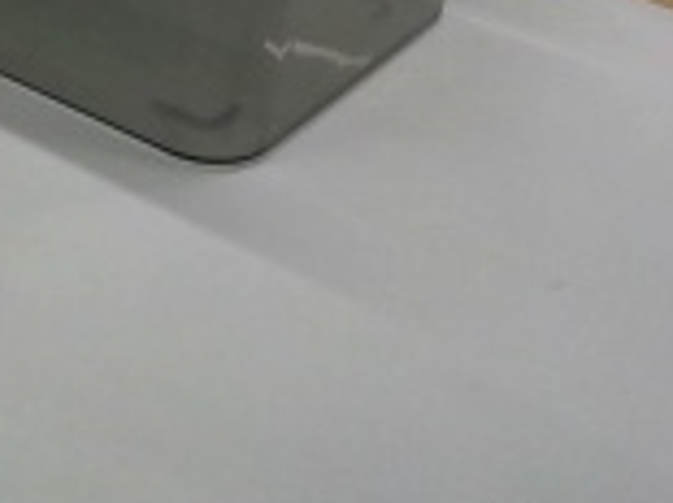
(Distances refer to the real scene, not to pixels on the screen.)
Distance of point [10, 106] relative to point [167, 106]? Straight line: 2.1 in.
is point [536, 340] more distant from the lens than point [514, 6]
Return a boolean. False
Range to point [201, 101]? I'd estimate 10.0 in.
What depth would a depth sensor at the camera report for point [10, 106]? 10.7 in.
